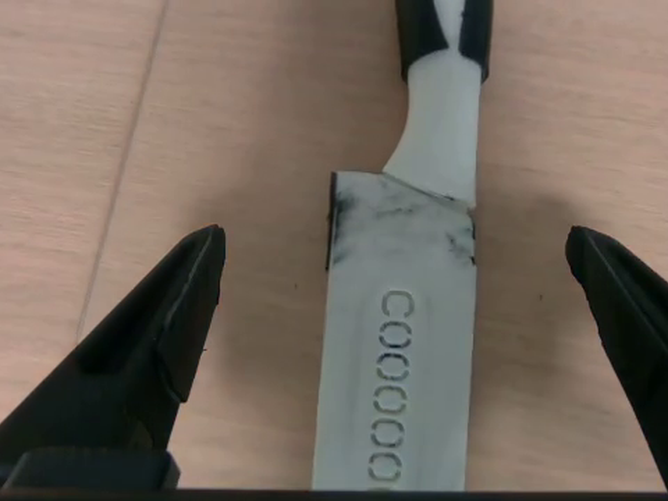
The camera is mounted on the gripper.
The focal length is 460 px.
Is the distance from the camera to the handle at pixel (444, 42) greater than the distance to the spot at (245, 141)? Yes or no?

no

